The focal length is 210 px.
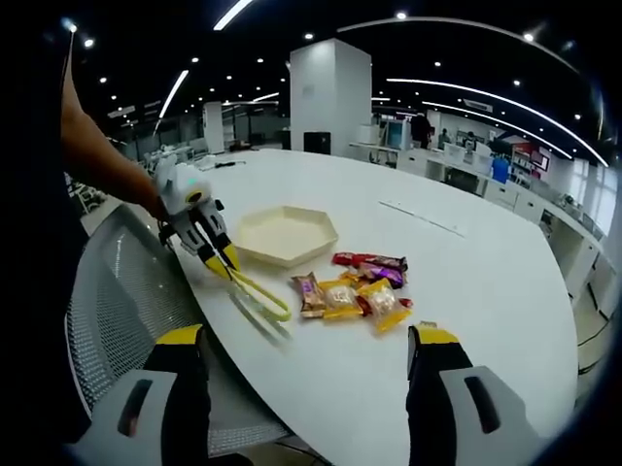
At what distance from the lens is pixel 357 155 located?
120.39 inches

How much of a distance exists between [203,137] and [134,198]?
21.079 ft

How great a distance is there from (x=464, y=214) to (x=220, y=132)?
21.797 ft

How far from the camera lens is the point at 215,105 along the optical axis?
4.869 meters

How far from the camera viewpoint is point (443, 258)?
0.370m

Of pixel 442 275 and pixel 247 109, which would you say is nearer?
pixel 442 275

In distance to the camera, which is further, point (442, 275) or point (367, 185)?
point (367, 185)

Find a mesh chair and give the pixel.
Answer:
(127, 292)

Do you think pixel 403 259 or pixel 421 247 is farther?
pixel 421 247

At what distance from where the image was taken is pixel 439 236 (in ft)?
1.476

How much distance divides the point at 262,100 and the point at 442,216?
650.7 centimetres

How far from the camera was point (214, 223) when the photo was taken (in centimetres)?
29.9

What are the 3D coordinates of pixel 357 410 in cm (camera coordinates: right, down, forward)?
(5.2, 17.7, 15.2)

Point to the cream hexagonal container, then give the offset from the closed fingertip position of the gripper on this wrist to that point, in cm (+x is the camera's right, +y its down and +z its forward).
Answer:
(285, 234), offset (-5.9, -6.4, 32.2)

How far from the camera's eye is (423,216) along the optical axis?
54.4cm

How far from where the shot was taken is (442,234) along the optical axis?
0.460 m

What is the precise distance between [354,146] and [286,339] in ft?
9.589

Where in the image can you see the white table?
(486, 273)

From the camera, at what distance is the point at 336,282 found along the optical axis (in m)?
0.301

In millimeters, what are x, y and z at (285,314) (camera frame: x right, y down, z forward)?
(-29, 102, 262)
